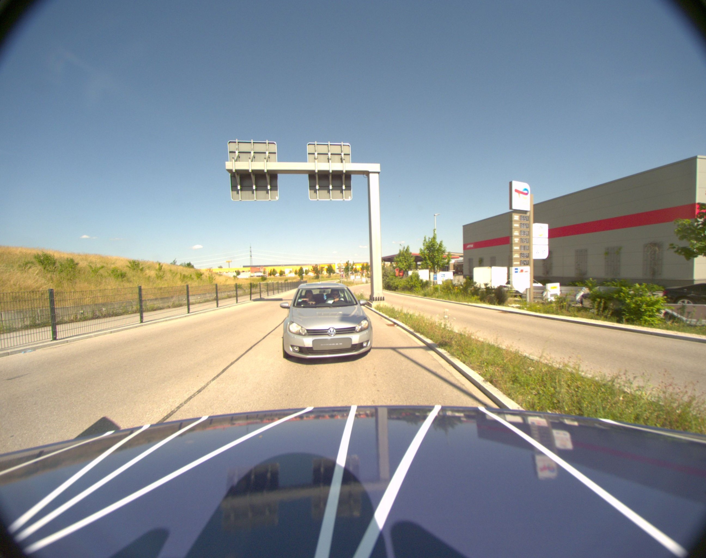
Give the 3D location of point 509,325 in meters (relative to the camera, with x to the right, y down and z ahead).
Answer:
(5.24, 1.47, 8.36)

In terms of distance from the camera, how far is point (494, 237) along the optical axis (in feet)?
112

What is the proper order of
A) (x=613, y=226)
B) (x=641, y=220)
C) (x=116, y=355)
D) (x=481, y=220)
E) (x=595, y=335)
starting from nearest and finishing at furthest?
(x=116, y=355) → (x=595, y=335) → (x=641, y=220) → (x=613, y=226) → (x=481, y=220)

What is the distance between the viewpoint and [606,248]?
2131 centimetres

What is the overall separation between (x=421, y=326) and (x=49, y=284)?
72.3ft

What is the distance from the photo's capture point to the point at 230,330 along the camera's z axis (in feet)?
27.5

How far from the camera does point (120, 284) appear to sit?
20.7 meters

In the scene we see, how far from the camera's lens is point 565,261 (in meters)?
24.8

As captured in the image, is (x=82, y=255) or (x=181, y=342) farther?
(x=82, y=255)

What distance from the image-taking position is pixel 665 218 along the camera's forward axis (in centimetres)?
1780

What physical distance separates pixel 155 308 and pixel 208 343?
12.0 meters

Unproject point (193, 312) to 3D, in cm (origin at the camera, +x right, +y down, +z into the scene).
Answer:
(-908, 171, 1399)

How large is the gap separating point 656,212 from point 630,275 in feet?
15.8

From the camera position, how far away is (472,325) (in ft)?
27.8

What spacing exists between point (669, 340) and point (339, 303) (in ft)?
25.7

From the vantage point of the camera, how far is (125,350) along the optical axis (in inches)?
243

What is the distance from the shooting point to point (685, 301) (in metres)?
12.1

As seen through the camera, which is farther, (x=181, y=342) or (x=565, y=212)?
(x=565, y=212)

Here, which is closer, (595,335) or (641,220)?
(595,335)

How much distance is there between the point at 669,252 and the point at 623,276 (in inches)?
665

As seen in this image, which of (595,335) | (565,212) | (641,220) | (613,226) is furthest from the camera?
(565,212)

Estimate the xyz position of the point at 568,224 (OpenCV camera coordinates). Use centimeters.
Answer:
(2107, -559, 2442)

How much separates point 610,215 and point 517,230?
1647cm
